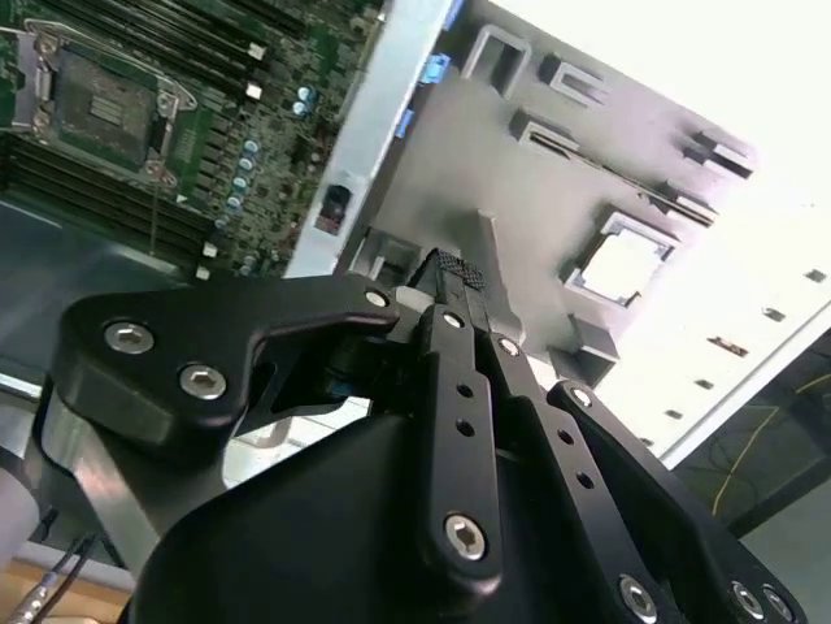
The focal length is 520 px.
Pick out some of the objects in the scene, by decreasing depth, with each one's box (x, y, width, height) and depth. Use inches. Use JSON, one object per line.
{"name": "green motherboard", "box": [0, 0, 382, 278], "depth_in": 13.0}
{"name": "square CPU chip", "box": [53, 51, 104, 119], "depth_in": 12.7}
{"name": "blue plastic clip", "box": [419, 53, 32, 31], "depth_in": 7.7}
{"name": "metal server chassis", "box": [35, 252, 771, 372], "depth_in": 2.8}

